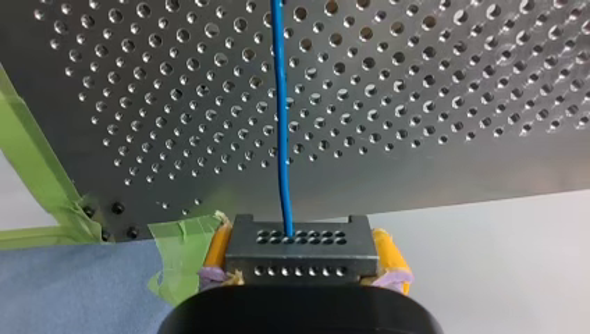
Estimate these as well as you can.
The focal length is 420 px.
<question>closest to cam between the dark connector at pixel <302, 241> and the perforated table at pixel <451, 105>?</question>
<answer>the dark connector</answer>
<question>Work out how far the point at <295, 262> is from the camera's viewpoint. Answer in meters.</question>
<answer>about 0.113 m</answer>
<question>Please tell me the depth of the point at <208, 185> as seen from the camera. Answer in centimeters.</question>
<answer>about 35.9 cm</answer>
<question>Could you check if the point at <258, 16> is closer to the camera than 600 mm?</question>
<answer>yes</answer>
